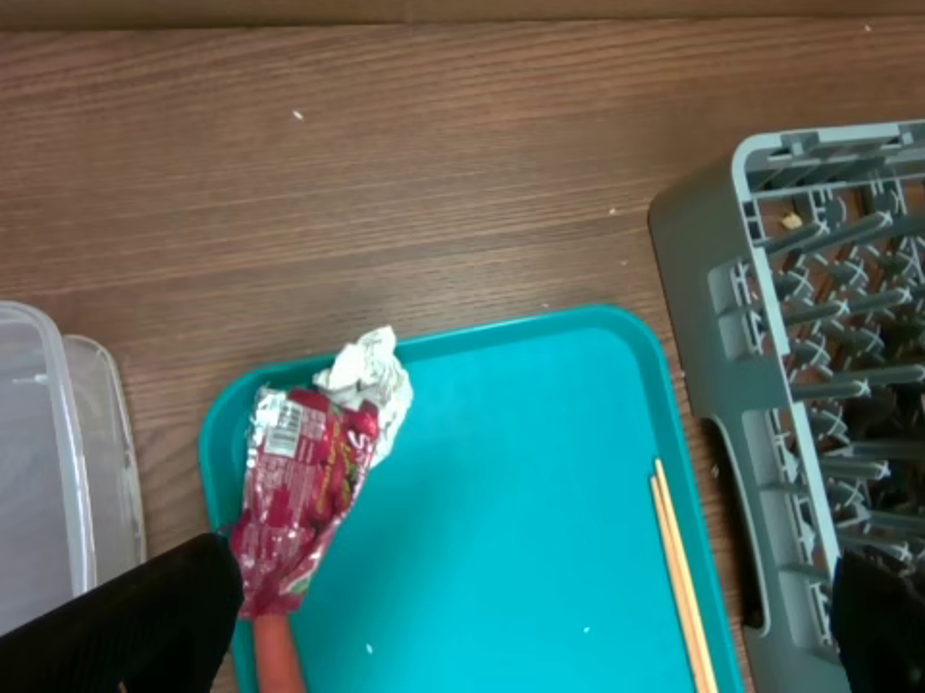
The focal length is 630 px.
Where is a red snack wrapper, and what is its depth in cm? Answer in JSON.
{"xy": [315, 439], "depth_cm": 35.8}
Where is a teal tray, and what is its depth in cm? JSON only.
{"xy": [490, 590], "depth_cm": 40.5}
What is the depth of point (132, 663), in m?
0.072
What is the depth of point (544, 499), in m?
0.423
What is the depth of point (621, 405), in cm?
44.7
